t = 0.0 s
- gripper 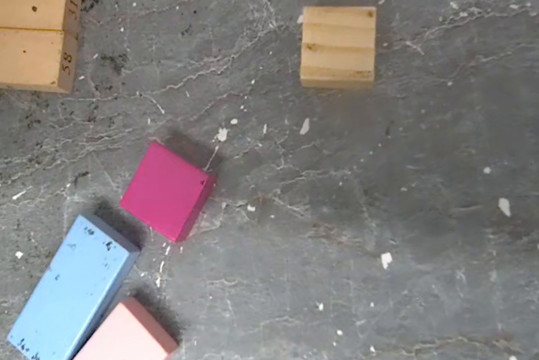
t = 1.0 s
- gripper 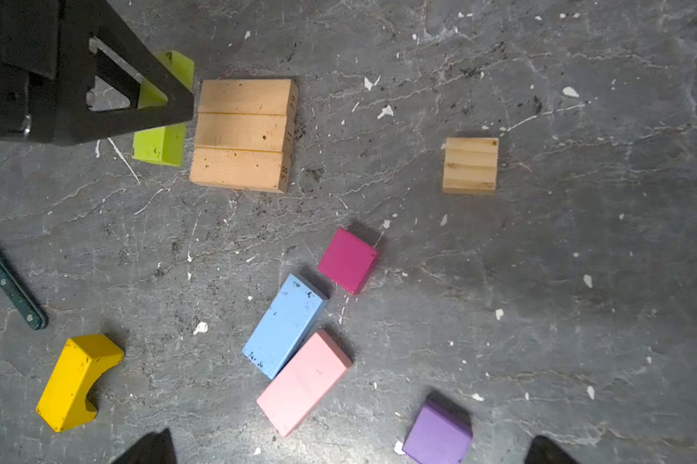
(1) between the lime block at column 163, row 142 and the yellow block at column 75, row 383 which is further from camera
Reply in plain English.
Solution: Farther: the yellow block
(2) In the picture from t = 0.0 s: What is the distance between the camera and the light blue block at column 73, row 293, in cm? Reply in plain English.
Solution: It's 22.5 cm away.
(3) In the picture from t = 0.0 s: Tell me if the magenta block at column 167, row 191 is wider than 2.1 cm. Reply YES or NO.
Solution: YES
